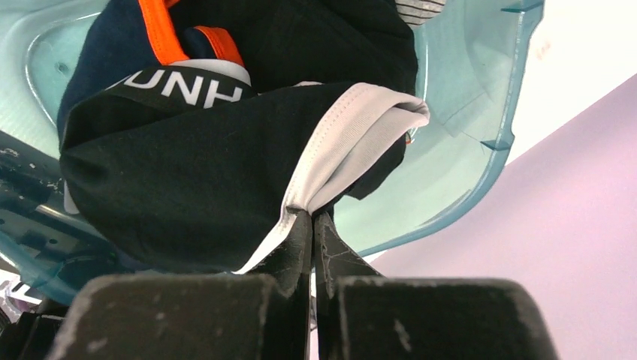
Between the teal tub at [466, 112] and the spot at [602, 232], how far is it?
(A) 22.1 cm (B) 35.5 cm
A
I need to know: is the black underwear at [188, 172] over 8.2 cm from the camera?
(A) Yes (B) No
A
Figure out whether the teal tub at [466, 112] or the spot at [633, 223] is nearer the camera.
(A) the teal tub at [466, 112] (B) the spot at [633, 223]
A
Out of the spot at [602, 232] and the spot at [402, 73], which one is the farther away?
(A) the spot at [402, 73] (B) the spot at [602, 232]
B
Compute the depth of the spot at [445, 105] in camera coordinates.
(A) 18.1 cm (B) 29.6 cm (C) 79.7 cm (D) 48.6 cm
B
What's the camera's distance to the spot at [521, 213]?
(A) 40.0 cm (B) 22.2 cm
A
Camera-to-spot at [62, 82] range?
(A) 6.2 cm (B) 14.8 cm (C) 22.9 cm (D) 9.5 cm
C
